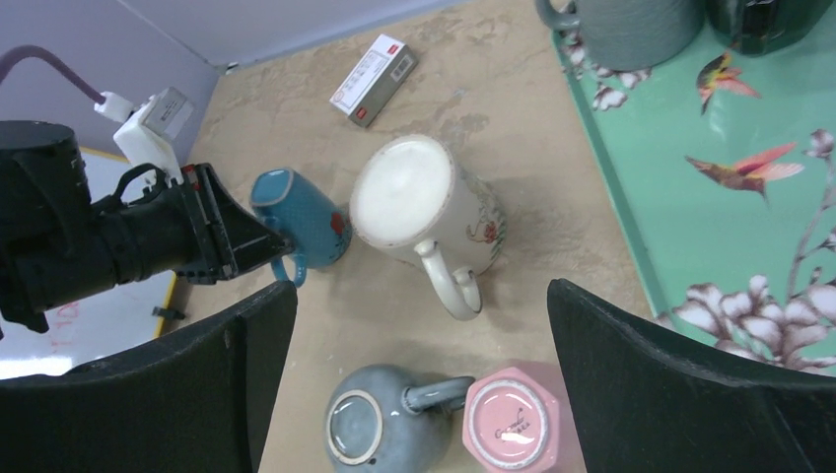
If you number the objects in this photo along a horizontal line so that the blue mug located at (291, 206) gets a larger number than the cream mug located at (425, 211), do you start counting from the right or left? Right.
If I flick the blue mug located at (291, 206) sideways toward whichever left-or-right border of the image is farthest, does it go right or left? Right.
